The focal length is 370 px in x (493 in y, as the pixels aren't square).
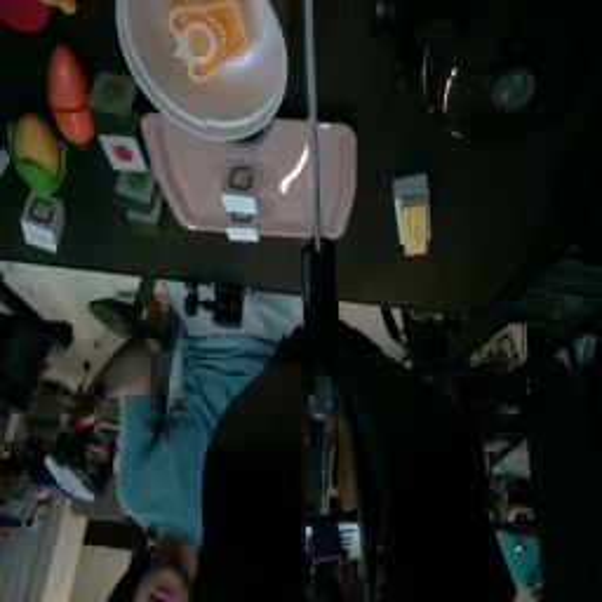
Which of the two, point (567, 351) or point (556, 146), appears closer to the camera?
point (556, 146)

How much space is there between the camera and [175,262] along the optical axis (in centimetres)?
57.5

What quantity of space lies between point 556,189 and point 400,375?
42.2 centimetres

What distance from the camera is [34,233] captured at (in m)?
0.47

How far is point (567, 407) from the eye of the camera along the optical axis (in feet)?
2.25

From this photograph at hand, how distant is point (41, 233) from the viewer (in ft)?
1.54

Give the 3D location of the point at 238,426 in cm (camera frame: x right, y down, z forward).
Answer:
(-1.4, 2.1, 8.2)

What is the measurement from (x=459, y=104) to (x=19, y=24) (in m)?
0.36

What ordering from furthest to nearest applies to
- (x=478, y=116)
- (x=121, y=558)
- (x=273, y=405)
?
(x=121, y=558), (x=478, y=116), (x=273, y=405)

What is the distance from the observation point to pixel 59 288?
7.134 ft

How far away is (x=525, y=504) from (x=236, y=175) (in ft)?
8.60

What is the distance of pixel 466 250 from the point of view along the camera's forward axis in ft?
1.64

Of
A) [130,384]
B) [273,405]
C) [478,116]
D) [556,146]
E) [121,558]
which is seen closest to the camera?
[273,405]

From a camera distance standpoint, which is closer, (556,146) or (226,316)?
(556,146)

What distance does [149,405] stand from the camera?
3.251ft

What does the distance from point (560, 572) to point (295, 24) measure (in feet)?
2.71

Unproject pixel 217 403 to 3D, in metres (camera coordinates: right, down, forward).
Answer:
(-0.222, 0.203, 0.986)

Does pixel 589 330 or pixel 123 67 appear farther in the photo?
pixel 589 330

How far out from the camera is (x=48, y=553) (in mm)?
3469

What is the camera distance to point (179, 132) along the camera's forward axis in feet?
1.25

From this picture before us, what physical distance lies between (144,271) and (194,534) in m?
0.59

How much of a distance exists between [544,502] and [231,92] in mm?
814

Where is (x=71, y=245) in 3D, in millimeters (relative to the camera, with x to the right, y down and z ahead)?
(-350, -64, 560)
